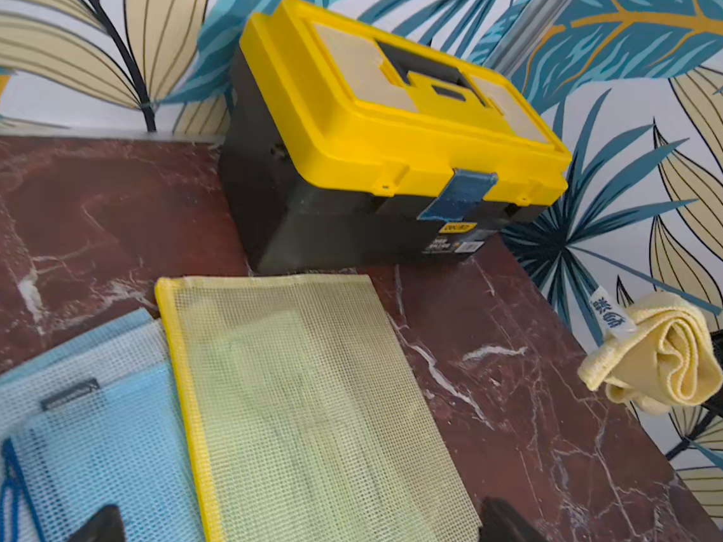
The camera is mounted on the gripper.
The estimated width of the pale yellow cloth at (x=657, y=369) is 58mm.
